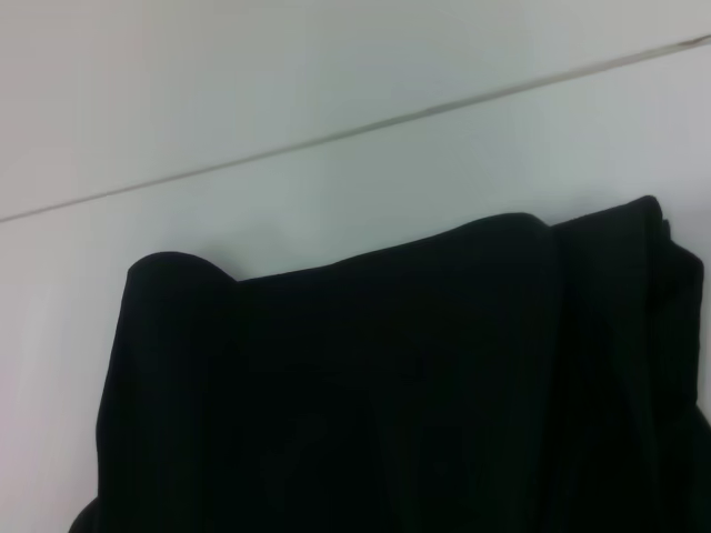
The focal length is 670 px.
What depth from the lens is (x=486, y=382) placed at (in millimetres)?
259

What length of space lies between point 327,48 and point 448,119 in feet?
0.325

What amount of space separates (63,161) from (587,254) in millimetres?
368

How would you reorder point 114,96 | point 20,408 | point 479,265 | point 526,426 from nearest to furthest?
point 526,426, point 479,265, point 20,408, point 114,96

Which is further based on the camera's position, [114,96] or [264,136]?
[114,96]

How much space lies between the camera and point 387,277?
0.972 ft

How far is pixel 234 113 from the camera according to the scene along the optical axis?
1.294ft

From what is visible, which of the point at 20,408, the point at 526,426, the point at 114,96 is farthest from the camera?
the point at 114,96

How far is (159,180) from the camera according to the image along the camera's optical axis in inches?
16.14

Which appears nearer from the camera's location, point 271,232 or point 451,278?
point 451,278

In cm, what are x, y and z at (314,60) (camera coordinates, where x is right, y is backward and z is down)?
(-2.6, -37.5, -11.6)

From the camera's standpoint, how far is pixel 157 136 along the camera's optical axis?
16.74 inches

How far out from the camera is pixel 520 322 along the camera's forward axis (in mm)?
259

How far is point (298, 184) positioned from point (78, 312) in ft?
0.533

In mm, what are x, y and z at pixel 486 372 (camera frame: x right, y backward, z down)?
(48, -261, 40)

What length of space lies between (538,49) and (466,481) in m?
0.189

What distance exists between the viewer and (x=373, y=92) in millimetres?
344

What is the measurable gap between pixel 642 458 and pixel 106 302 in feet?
0.978

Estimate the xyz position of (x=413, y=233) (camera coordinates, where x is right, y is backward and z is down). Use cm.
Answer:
(2.3, -30.2, -1.6)

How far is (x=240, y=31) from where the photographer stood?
1.376 ft

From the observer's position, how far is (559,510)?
232 mm

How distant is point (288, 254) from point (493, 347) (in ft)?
0.395

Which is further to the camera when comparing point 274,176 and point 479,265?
point 274,176
